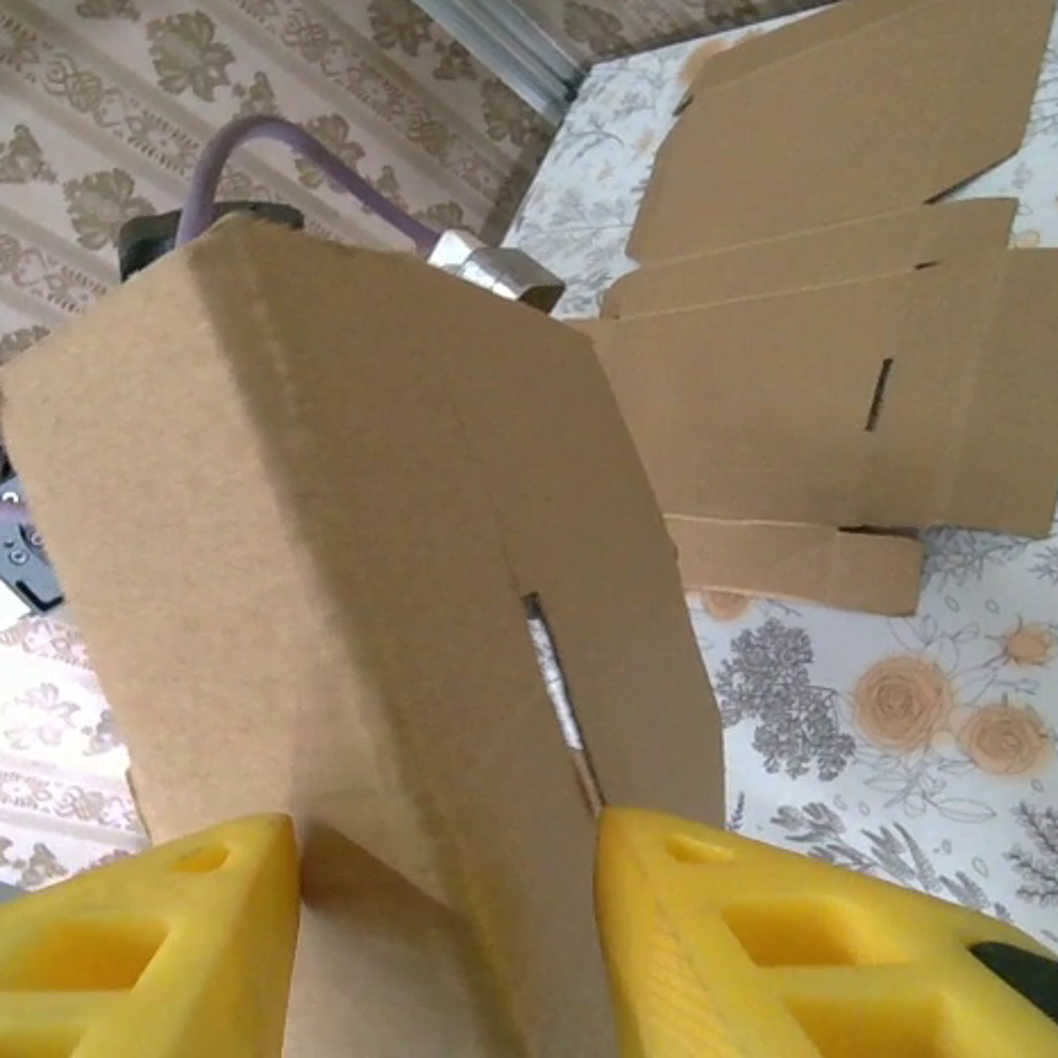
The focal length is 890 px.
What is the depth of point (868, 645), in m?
0.394
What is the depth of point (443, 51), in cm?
80.5
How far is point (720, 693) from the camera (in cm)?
44.4
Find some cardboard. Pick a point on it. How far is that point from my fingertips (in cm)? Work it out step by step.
Where the fingertips would meet: at (447, 850), depth ≈ 9.3 cm
Cardboard: at (861, 121), depth ≈ 50.8 cm
Ahead = object depth - fingertip depth = 50.8 - 9.3 = 41.5 cm
Right of the fingertips ≈ 24.5 cm
Down from the fingertips ≈ -26.2 cm
Straight-line distance = √(ahead² + right² + down²) = √(41.5² + 24.5² + (-26.2)²) = 54.9 cm
